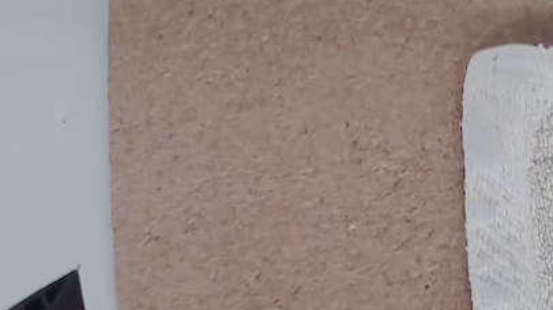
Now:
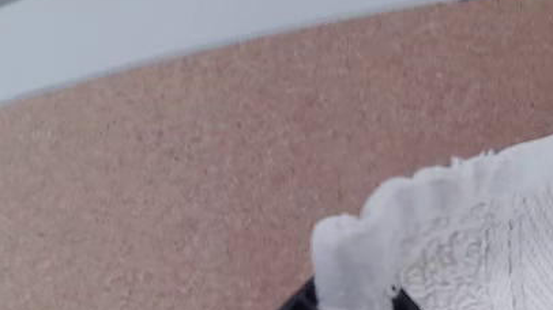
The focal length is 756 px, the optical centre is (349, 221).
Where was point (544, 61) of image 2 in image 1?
out of view
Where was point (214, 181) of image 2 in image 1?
out of view
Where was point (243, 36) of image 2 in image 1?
out of view
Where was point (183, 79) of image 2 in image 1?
out of view
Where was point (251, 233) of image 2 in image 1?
out of view
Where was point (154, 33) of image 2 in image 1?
out of view
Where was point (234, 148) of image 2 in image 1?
out of view
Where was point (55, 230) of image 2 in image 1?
out of view
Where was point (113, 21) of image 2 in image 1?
out of view
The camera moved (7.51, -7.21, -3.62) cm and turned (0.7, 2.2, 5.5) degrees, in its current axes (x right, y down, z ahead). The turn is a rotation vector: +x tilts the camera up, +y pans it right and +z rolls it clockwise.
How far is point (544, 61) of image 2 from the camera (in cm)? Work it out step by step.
Same point in image 1: out of view, so can't triangulate
Depth ≈ 24.8 cm
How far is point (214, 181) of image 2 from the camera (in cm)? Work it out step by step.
Same point in image 1: out of view, so can't triangulate
Depth ≈ 24.3 cm
